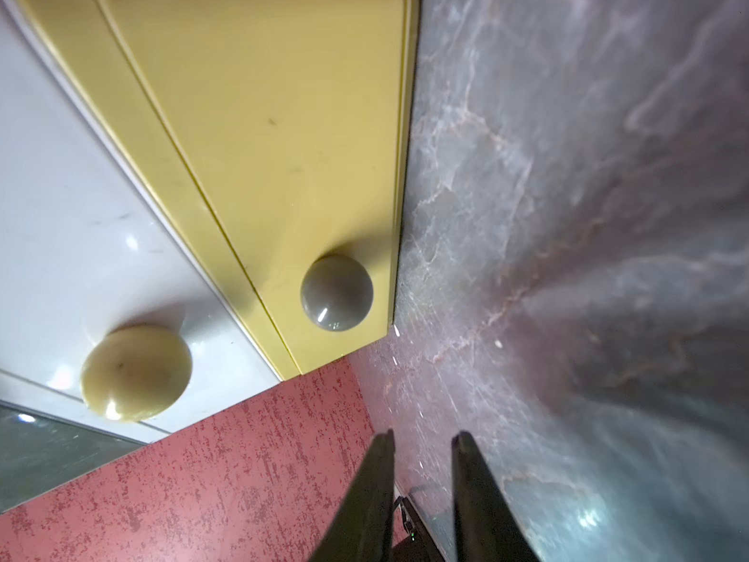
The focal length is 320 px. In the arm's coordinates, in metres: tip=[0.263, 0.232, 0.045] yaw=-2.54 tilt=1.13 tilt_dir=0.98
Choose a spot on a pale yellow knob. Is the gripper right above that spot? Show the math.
Pale yellow knob: at (135, 377)
Where the gripper would land: (513, 397)
Gap right in the image: about -0.053 m
Gap up in the image: about 0.012 m
Image right, in the arm's axes = (cos(yaw), sin(yaw)) = (cos(-2.54), sin(-2.54)) = (-0.824, -0.566)
Image up, in the arm's axes = (-sin(yaw), cos(yaw)) = (0.566, -0.824)
Move = gap right * image right + gap up * image up = -0.053 * (-0.824, -0.566) + 0.012 * (0.566, -0.824) = (0.050, 0.020) m
Target = tip + move = (0.263, 0.232) + (0.050, 0.020) = (0.313, 0.252) m
Distance to move = sqrt(0.050^2 + 0.020^2) = 0.054 m
Lined up (within 0.02 m)? 0.054 >= 0.02, so no
